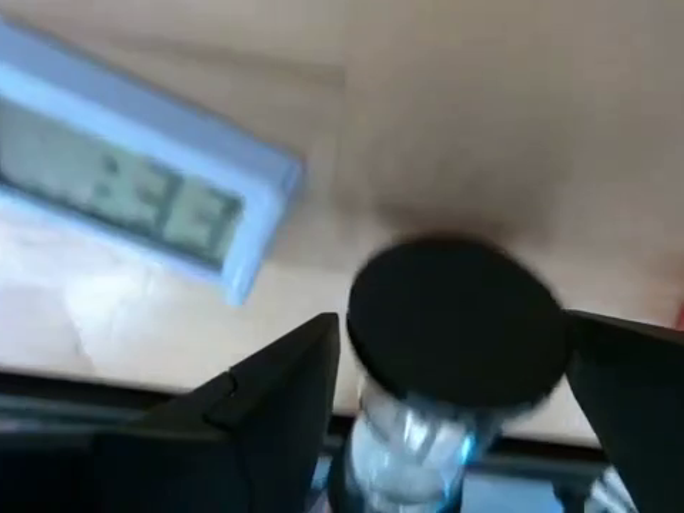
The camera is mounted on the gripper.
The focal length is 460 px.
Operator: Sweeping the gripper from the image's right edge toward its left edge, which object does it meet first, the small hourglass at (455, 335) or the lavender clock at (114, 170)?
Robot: the small hourglass
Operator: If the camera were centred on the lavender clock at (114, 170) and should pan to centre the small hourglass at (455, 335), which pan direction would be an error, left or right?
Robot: left
